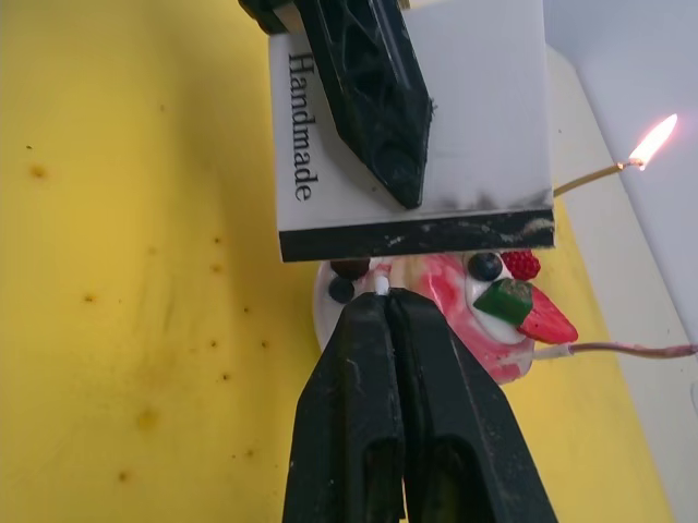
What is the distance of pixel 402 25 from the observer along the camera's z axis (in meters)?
0.120

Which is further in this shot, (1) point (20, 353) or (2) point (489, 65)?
(1) point (20, 353)

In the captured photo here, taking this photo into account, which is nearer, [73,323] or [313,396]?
[313,396]

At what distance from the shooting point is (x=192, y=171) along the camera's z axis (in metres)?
0.215

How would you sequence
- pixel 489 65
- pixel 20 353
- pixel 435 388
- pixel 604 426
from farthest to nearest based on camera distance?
pixel 604 426 > pixel 20 353 > pixel 489 65 > pixel 435 388

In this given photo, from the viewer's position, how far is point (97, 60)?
209mm

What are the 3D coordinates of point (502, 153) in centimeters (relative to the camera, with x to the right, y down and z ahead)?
(4.3, -3.1, 11.7)

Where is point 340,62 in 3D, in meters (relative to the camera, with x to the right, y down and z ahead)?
(-0.001, -0.056, 0.118)

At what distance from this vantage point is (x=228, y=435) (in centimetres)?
17.6

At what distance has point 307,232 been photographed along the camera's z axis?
13.3 centimetres

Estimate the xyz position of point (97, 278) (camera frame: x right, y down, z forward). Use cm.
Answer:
(-10.0, 0.6, 17.0)

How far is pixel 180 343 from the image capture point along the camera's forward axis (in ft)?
0.587

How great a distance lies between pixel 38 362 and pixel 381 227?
129mm

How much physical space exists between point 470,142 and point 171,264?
13.8 cm

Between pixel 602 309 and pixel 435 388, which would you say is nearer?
pixel 435 388

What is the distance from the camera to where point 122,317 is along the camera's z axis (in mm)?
170

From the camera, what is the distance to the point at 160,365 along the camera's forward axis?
17.1cm

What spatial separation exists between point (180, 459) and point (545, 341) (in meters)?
0.164

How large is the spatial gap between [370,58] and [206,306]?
12.7cm

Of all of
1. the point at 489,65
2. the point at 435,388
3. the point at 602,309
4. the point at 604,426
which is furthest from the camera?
the point at 602,309

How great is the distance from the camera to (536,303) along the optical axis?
7.91 inches

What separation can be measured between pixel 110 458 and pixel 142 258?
0.079 metres

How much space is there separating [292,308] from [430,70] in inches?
5.31
